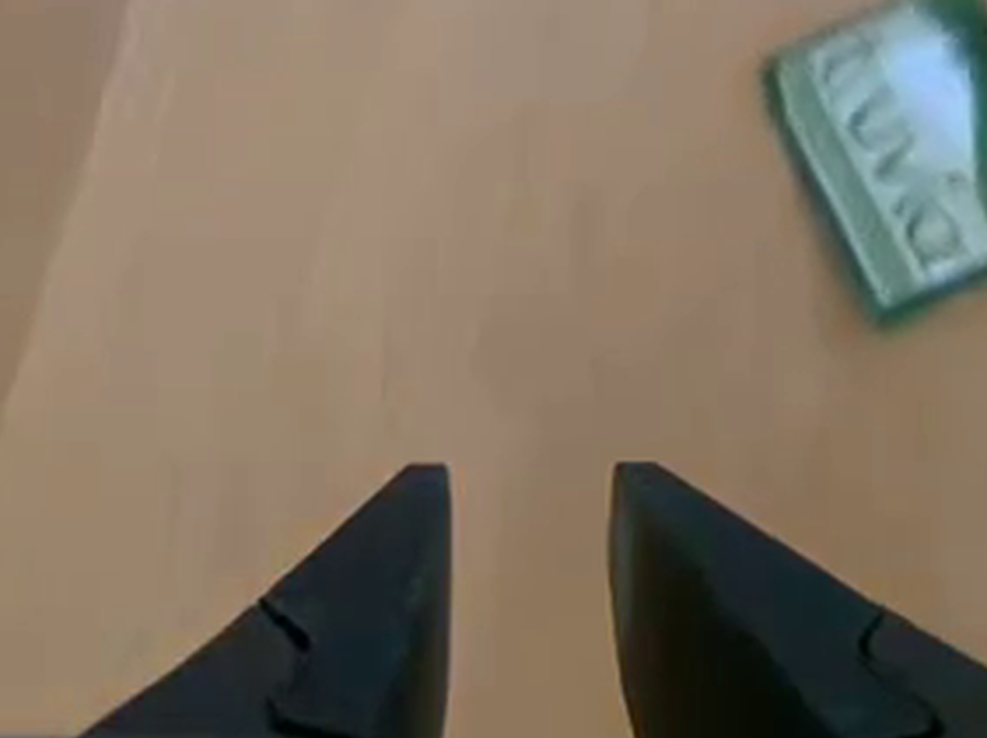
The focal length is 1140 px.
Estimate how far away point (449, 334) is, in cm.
19.8
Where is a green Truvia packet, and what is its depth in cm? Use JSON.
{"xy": [897, 99], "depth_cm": 19.4}
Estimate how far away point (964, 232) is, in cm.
18.9
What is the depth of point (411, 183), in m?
0.202
